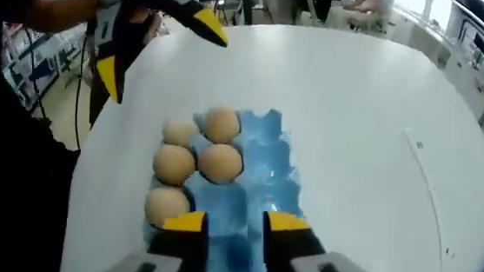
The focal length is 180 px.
Prompt: Does a 9 cm opening suffice to grasp the brown egg near (221, 159) across its width?
(1) No (2) Yes
Response: (2)

Prompt: What's the range from the camera to the tan egg near (173, 162)?
(1) 16 cm (2) 57 cm (3) 8 cm (4) 30 cm
Response: (1)

Prompt: Determine the distance from the tan egg near (173, 162) to the brown egg near (221, 159).
(1) 9 cm (2) 4 cm (3) 20 cm
Response: (2)

